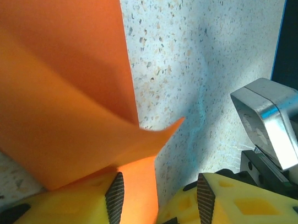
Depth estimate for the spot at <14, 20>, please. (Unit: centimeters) 5.2 cm.
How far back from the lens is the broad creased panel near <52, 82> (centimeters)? 6.3 cm.
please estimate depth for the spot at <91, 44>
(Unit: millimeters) 71 mm.
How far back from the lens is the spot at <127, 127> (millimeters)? 93 mm.
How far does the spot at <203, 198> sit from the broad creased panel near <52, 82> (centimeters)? 6.7 cm.
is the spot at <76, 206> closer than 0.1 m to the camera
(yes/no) Yes.
